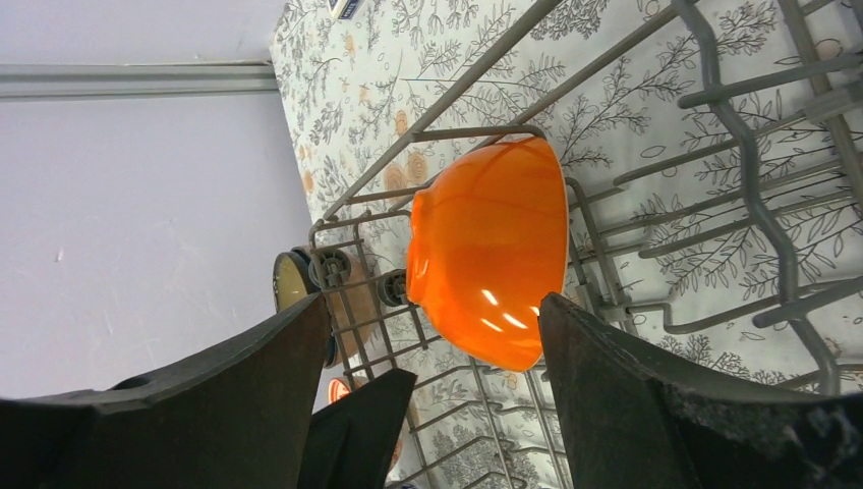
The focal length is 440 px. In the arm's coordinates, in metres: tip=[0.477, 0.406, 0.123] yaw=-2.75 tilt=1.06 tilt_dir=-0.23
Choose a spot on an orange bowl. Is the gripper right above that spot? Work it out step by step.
Orange bowl: at (490, 218)
Going straight down, the gripper lands at: (524, 274)
Offset right in the picture ~ -0.018 m
Offset up in the picture ~ 0.019 m
Picture right, in the arm's axes = (cos(yaw), sin(yaw)) = (cos(-2.75), sin(-2.75)) = (-0.924, -0.382)
Picture up, in the arm's axes = (-sin(yaw), cos(yaw)) = (0.382, -0.924)
Move = offset right * picture right + offset up * picture up = -0.018 * (-0.924, -0.382) + 0.019 * (0.382, -0.924) = (0.024, -0.011) m
Goal = tip + move = (0.477, 0.406) + (0.024, -0.011) = (0.501, 0.395) m
Length of the move = sqrt(0.024**2 + (-0.011)**2) = 0.026 m
Lined up (within 0.02 m)? 0.026 >= 0.02, so no
